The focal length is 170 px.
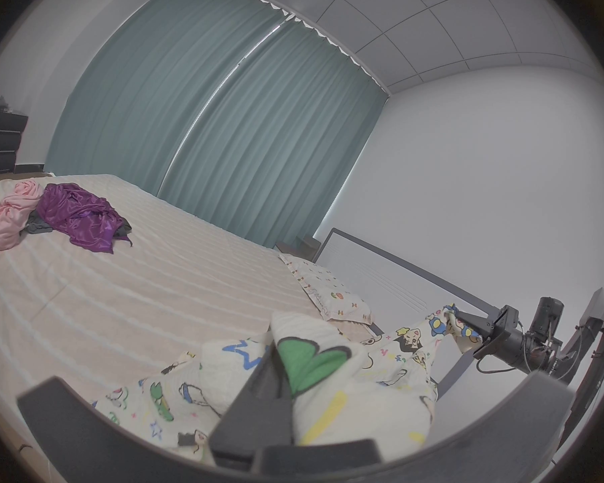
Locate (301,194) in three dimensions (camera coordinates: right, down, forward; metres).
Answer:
(-0.002, -0.502, 1.812)

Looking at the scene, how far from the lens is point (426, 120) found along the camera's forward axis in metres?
1.190

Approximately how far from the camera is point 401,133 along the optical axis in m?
1.422

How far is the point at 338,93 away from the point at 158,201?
6.826 feet

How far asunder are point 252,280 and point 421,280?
35.19 inches

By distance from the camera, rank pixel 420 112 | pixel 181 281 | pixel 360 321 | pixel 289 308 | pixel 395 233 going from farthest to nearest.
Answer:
1. pixel 420 112
2. pixel 395 233
3. pixel 360 321
4. pixel 289 308
5. pixel 181 281

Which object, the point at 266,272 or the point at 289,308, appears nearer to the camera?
the point at 289,308

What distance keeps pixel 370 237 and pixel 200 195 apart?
5.002ft

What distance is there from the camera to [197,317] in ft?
1.258

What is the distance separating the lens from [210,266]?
664 mm

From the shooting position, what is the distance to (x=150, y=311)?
297 mm

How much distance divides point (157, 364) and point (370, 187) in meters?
1.766

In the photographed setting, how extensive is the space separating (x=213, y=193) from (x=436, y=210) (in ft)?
5.804

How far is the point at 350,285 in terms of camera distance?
4.085 ft

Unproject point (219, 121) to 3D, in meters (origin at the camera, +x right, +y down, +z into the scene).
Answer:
(-0.735, -1.093, 1.269)

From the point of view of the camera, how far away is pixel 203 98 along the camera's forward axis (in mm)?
1134

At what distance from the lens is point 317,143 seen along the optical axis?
1.682 meters

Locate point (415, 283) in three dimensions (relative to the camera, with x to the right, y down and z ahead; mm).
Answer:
(638, 238, 864)

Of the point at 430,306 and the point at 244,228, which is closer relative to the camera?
the point at 430,306

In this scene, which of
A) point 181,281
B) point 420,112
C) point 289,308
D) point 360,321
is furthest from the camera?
point 420,112

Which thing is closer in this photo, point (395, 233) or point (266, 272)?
point (266, 272)

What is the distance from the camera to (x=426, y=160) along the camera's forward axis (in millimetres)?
1098

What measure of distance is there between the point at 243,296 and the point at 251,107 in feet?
5.417
